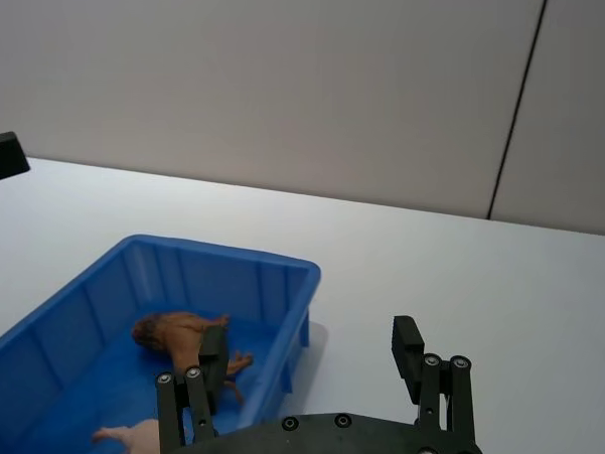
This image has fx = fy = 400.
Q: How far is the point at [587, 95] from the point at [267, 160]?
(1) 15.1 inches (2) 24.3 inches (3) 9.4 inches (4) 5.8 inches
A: (1) 15.1 inches
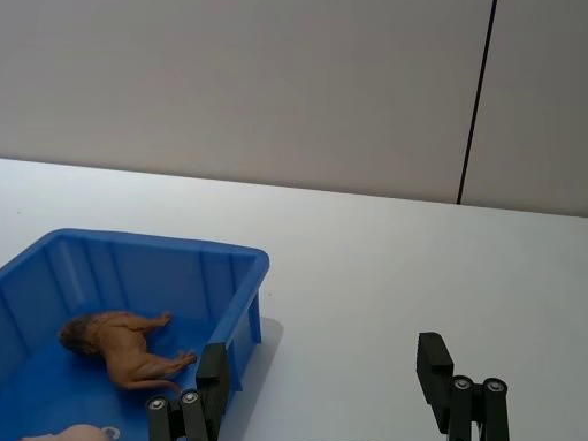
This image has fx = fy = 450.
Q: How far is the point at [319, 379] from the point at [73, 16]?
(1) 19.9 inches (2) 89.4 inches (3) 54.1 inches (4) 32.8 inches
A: (1) 19.9 inches
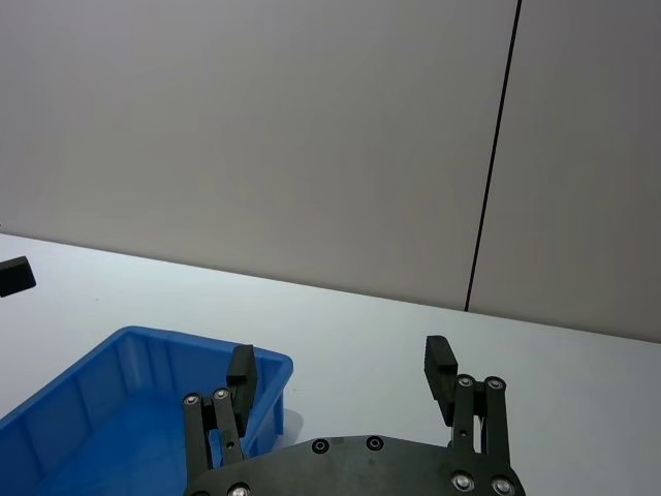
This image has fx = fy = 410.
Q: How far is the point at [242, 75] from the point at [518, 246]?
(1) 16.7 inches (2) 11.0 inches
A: (1) 16.7 inches
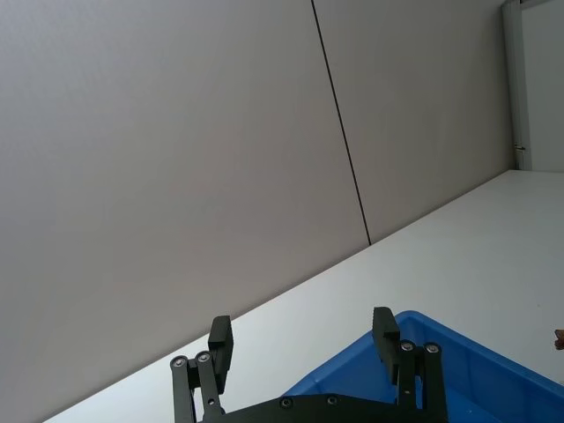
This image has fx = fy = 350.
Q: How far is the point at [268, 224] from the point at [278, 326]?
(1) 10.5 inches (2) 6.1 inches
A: (2) 6.1 inches
